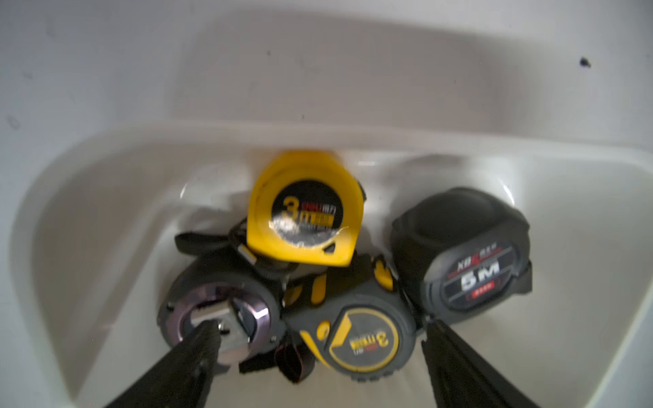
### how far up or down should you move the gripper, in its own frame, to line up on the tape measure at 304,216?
up 1.3 in

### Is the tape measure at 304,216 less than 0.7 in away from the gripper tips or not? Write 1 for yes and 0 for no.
0

